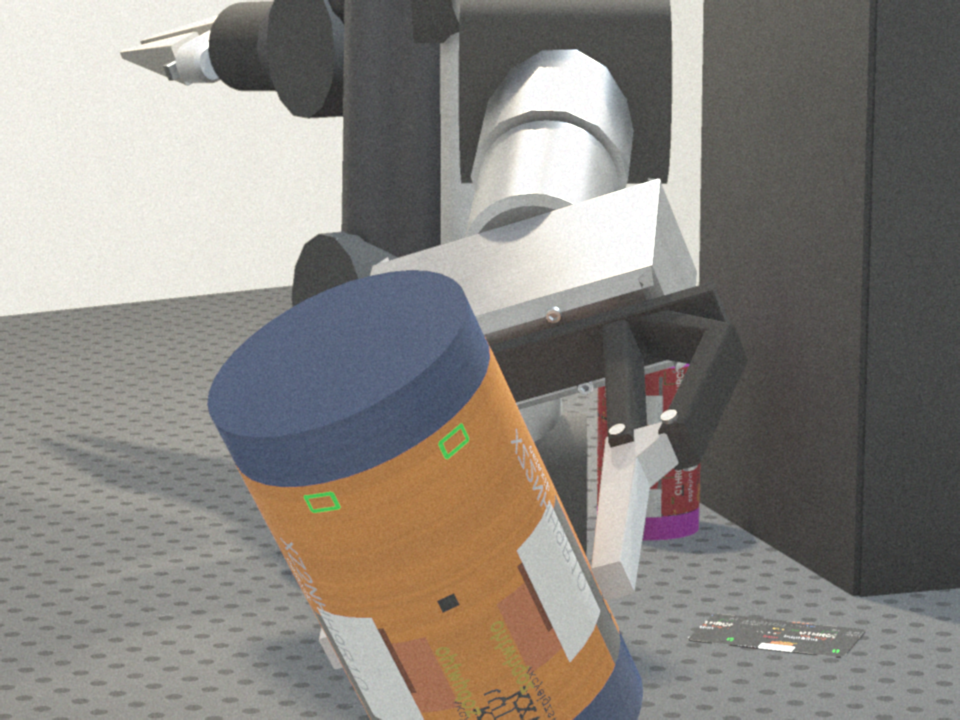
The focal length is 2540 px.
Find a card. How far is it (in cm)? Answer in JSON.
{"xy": [777, 635], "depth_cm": 137.1}
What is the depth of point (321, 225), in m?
4.121
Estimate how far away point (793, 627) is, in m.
1.386
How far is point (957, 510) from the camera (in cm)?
145.6
